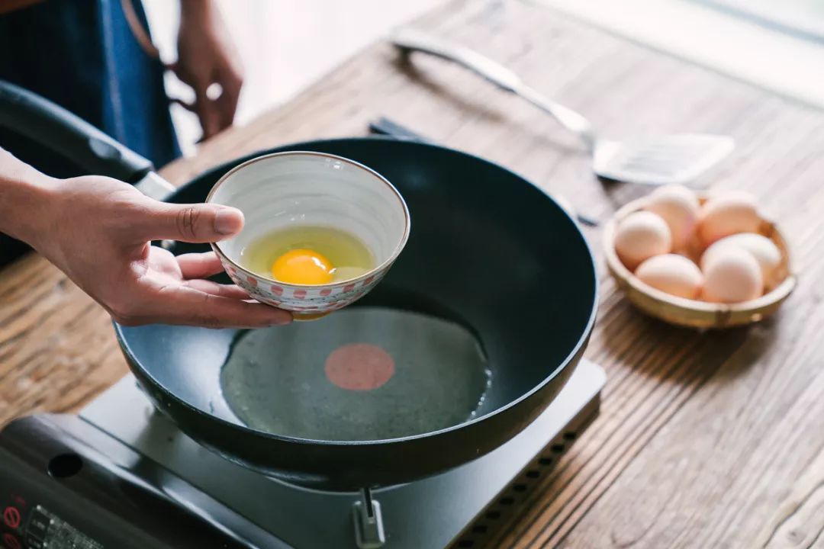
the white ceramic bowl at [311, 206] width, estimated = 12.5 cm
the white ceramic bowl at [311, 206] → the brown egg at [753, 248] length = 31.8 cm
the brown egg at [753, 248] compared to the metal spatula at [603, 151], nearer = the brown egg
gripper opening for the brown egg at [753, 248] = 3.6 cm
